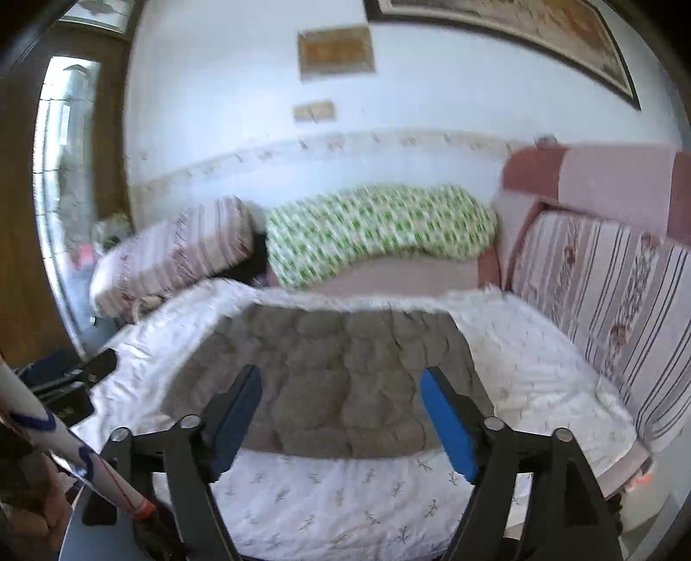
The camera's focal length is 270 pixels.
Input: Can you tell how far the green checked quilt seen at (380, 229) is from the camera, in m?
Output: Approx. 0.749 m
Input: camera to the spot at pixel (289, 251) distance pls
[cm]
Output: Approx. 83.1 cm
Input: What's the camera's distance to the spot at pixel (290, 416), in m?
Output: Approx. 0.335 m
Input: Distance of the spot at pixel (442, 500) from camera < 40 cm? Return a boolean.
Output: True
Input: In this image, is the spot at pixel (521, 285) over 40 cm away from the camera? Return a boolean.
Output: True
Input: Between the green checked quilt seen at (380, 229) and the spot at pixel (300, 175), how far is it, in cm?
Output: Approx. 51.1 cm
